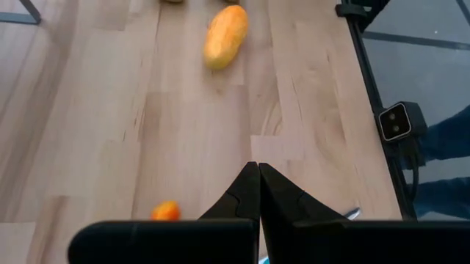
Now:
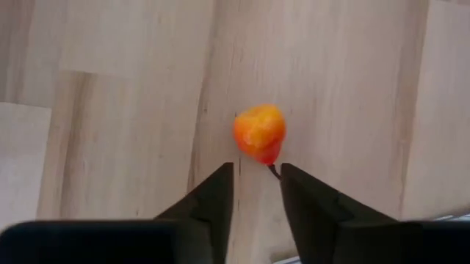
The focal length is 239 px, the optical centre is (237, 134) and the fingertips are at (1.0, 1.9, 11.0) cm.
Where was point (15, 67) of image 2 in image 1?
[15, 200]
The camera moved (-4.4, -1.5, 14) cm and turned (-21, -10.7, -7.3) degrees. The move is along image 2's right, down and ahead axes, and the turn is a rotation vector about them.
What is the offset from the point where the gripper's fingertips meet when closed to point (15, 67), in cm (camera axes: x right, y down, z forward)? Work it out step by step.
In image 1: (15, 200)
Lens distortion: small
With the camera's turn undone = (15, 200) rotated by (21, 10.7, 7.3) degrees = (88, 86)
Shift in x = 88 - 15 = 73 px
Pixels from centre = 88 - 237 = -149 px
Depth = (focal length * move right - pixels from centre * move ahead) / shift = (239 * (-4.4) - (-149) * 14) / 73 = (-1051.6 - (-2086)) / 73 = 1034.4 / 73 = 14.2 cm
Right of the camera = (x - centre x) * depth / focal length = (15 - 237) * 14.2 / 239 = -13.2 cm
Down from the camera = (y - centre y) * depth / focal length = (67 - 134) * 14.2 / 239 = -4.0 cm
From the fingertips = (right, down, depth) - fingertips = (-13.2, -4.0, 14.2) - (1.0, 1.9, 11.0) = (-14.2, -5.9, 3.2) cm
Is that point where the fingertips would close? no
